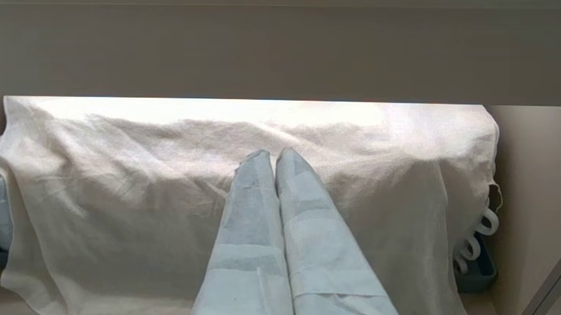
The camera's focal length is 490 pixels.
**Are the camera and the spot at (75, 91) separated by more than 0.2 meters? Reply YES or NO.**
YES.

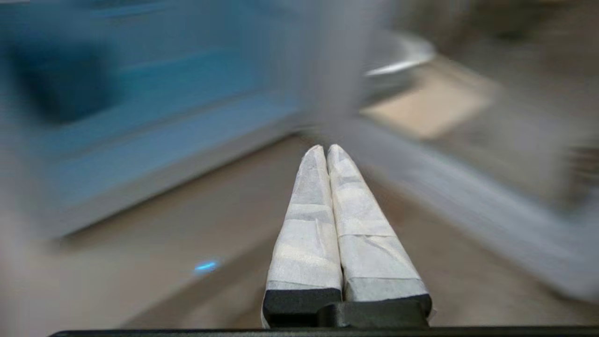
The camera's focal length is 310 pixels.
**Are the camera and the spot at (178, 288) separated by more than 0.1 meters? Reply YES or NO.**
YES.

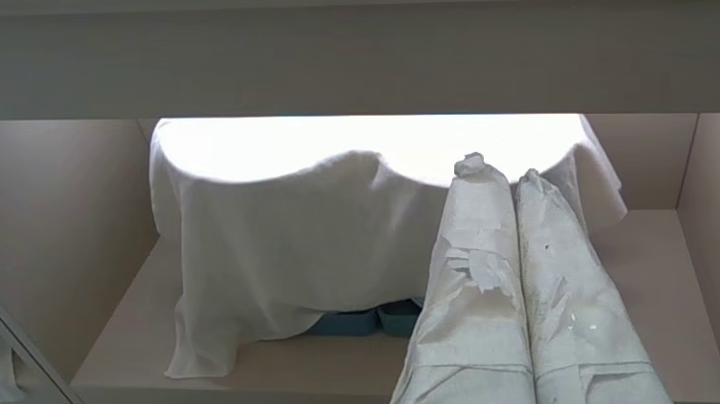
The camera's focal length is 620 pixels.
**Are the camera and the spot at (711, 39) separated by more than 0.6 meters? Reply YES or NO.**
NO.

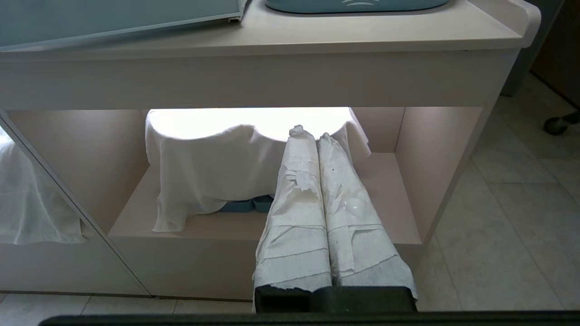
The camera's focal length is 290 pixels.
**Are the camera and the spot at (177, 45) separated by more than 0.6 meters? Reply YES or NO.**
NO.

